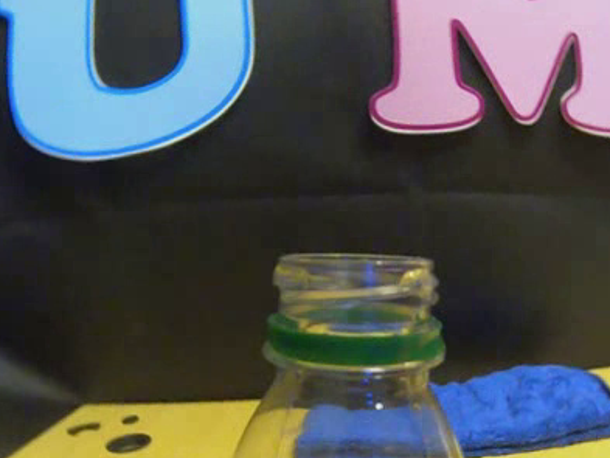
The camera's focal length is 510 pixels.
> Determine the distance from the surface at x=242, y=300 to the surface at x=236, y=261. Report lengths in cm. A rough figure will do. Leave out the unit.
5
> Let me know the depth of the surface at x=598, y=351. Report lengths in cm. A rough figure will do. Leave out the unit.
55
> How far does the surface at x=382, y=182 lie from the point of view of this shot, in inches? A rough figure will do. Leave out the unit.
20
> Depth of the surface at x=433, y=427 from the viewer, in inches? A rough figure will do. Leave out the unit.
3
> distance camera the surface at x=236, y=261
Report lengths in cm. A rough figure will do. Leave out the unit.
54
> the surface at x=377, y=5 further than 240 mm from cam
yep
